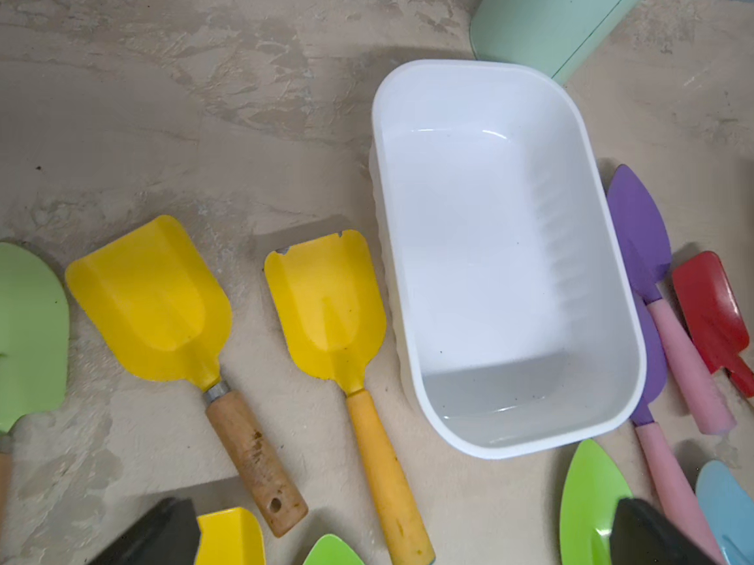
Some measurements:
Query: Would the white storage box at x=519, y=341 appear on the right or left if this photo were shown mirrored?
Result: left
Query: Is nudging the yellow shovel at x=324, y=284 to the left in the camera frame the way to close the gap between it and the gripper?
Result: no
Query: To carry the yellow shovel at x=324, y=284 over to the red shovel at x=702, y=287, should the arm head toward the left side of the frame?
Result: no
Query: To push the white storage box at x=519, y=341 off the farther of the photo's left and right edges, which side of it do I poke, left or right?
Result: right
